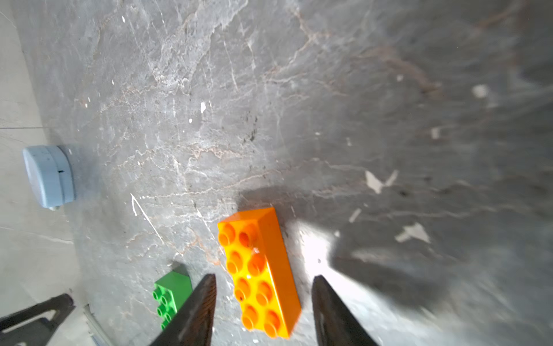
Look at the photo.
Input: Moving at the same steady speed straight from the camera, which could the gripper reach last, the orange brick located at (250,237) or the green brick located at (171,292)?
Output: the green brick
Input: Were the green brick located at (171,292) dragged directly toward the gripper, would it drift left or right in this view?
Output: right
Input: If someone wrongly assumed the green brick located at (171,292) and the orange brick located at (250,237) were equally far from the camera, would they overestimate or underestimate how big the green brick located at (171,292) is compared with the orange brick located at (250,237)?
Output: underestimate
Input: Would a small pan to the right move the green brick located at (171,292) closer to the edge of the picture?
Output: yes
